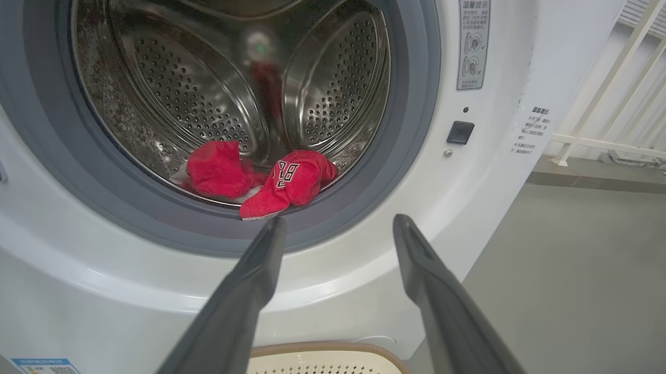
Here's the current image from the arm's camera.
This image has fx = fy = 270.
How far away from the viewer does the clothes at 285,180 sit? Approximately 0.329 meters
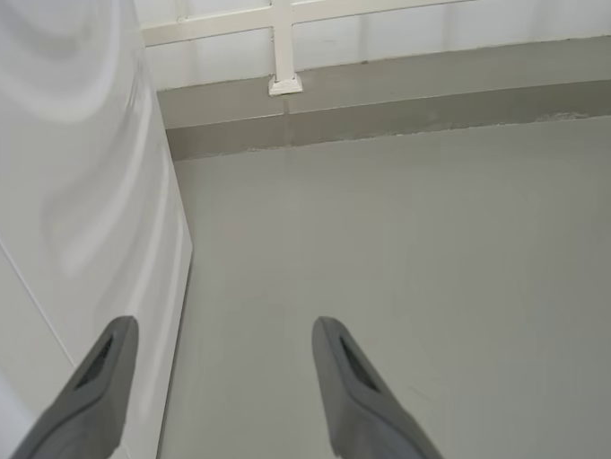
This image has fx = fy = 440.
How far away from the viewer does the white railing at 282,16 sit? Approximately 0.874 meters
